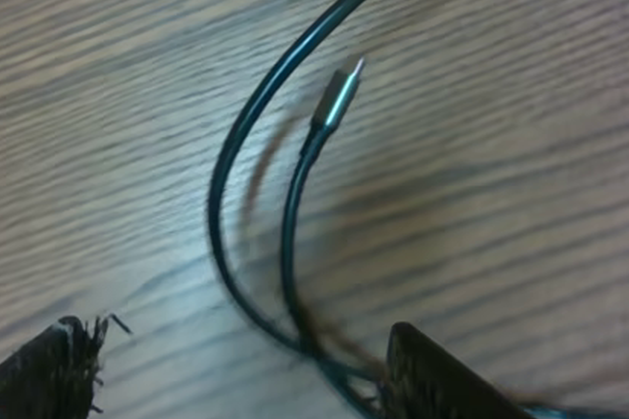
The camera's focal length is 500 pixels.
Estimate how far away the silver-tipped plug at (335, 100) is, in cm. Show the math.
True span ≈ 3.1 cm
Edges: (321, 127), (359, 56)
Span in pixels = √((359 - 321)² + (127 - 56)²) = 81 px
Distance = focal length × true span / span in pixels = 500 × 3.1 / 81 = 19.1 cm
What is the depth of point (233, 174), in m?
0.20
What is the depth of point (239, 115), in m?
0.19
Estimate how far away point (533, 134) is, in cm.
17.9
